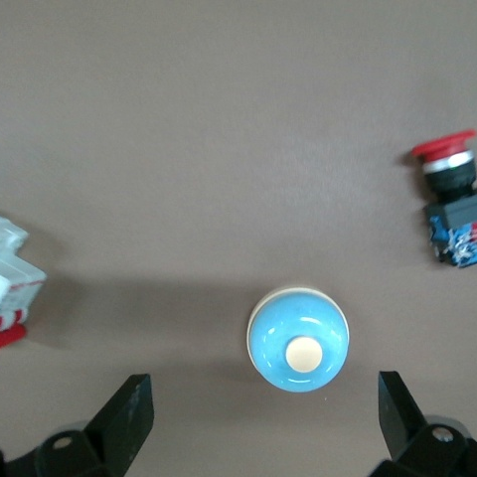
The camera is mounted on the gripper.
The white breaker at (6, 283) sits 203 mm from the camera.
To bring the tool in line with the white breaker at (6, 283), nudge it left.
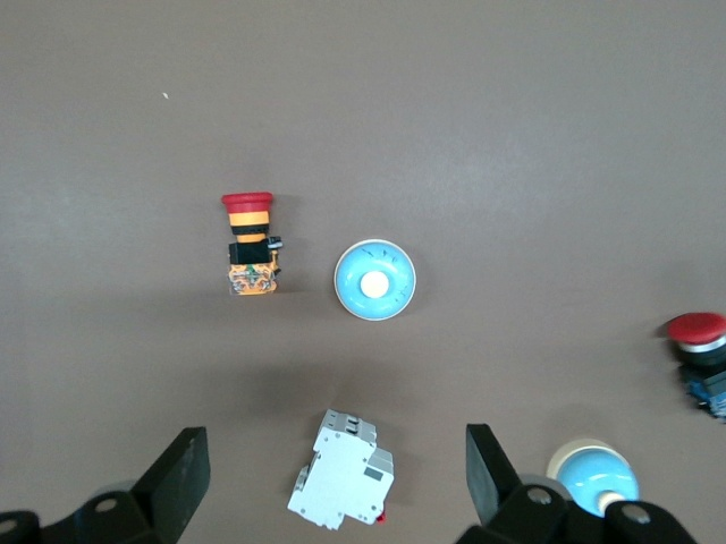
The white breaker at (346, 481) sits 332 mm from the camera.
